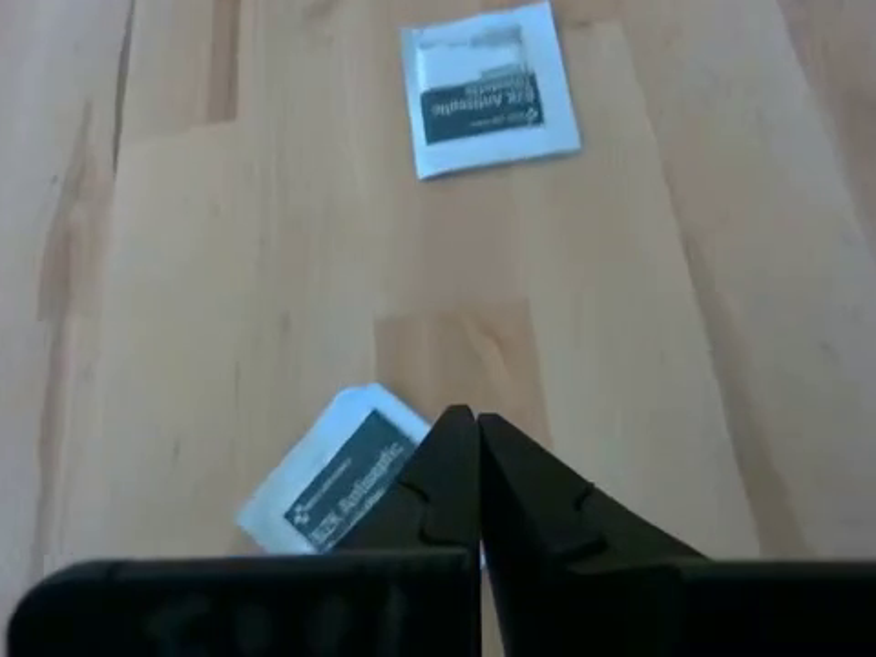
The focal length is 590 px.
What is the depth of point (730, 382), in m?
0.15
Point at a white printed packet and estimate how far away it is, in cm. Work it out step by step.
Pixel: (490, 106)
Edge pixels: (408, 104), (564, 76)
Size in pixels = sqrt((564 - 408)**2 + (104 - 76)**2) = 158 px
True size ~ 5.0 cm
Distance from the camera = focal length * true size / size in pixels = 590 * 5.0 / 158 = 18.7 cm
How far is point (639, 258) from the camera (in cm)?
16.1
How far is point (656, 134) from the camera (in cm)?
17.3
